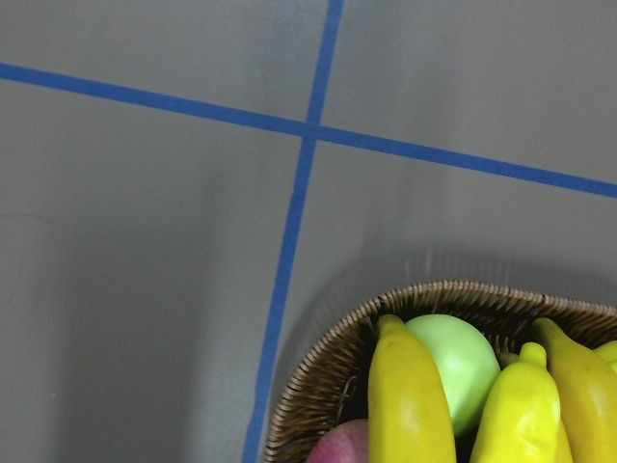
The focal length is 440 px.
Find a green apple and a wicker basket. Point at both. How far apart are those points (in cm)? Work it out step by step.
Green apple: at (453, 370), depth ≈ 21.9 cm
Wicker basket: at (323, 370), depth ≈ 27.4 cm
Difference across the image ≈ 6.5 cm
Depth difference = 27.4 − 21.9 = 5.5 cm
Straight-line distance = √(difference across the image² + depth difference²) = √(6.5² + 5.5²) = 8.5 cm
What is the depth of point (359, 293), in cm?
30.6
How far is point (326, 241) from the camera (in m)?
0.304
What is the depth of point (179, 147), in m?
0.295
